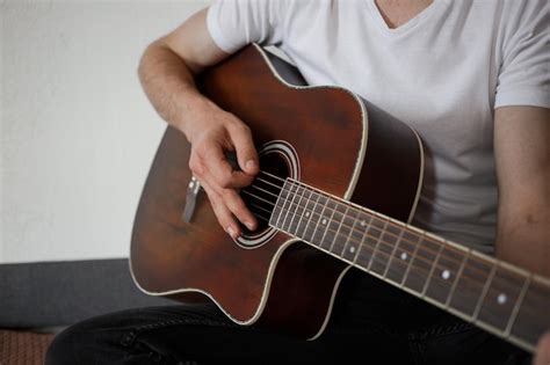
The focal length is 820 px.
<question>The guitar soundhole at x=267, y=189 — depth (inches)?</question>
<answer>40.1</answer>
